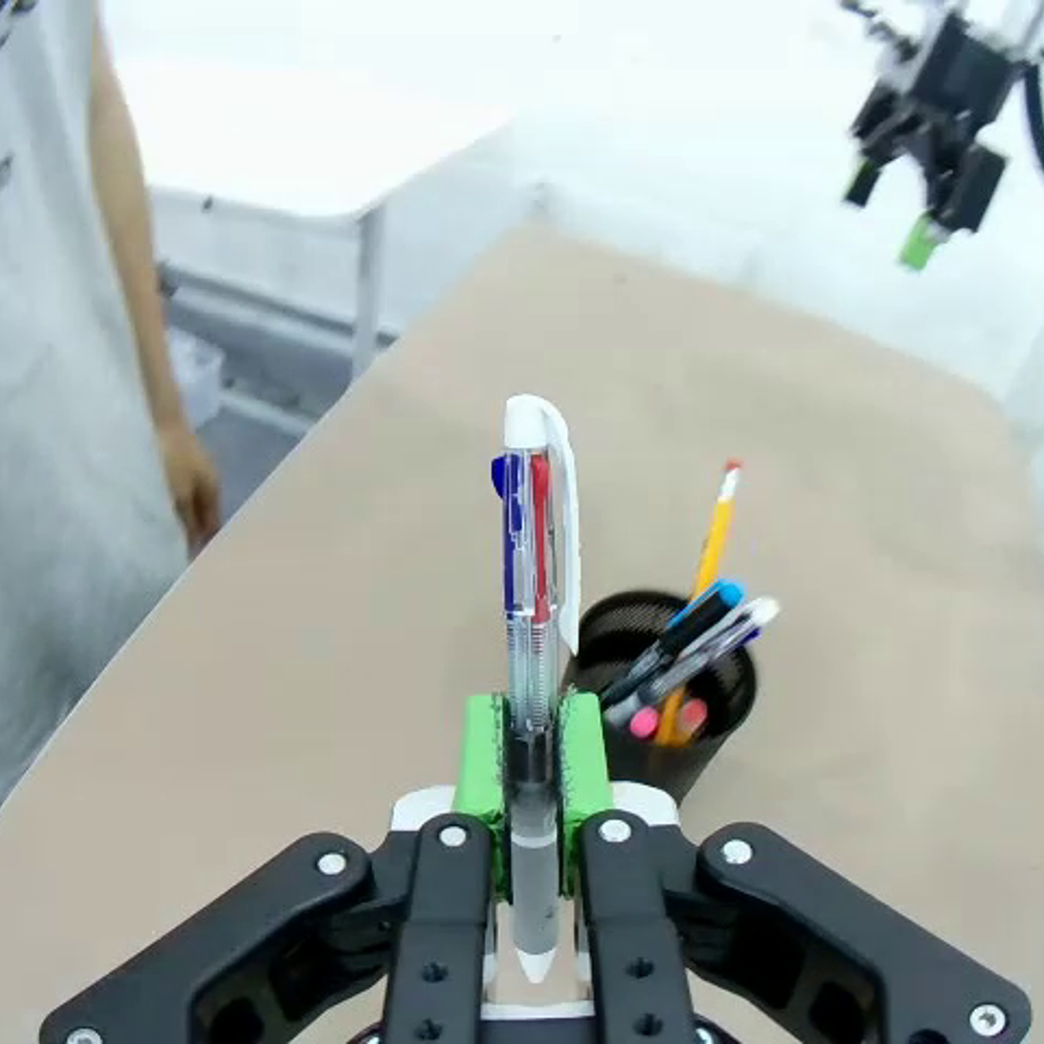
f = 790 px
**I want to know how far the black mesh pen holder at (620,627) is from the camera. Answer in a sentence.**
That's 35.2 cm.

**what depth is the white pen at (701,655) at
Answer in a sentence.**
It's about 29.9 cm away.

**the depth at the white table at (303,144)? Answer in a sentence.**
It's roughly 95.3 cm from the lens.

